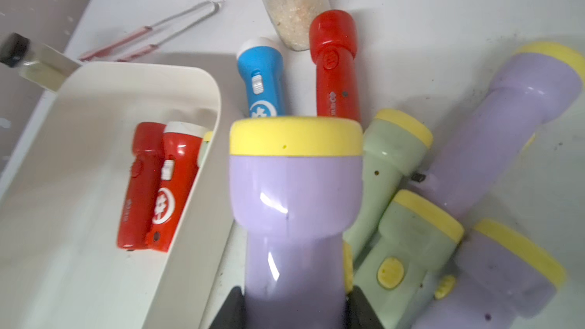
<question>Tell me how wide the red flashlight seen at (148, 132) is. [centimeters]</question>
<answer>A grasp on the red flashlight seen at (148, 132) requires a jaw opening of about 2.9 centimeters.</answer>
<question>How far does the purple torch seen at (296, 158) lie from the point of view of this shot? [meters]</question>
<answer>Measured from the camera, the purple torch seen at (296, 158) is 0.072 meters away.</answer>
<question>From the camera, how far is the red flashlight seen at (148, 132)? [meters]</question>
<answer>The z-distance from the camera to the red flashlight seen at (148, 132) is 0.273 meters.</answer>
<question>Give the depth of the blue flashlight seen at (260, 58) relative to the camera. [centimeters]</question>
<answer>The blue flashlight seen at (260, 58) appears at a camera distance of 25.6 centimeters.</answer>
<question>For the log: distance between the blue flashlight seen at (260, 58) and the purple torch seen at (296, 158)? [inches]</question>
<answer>The direct distance between the blue flashlight seen at (260, 58) and the purple torch seen at (296, 158) works out to 8.1 inches.</answer>
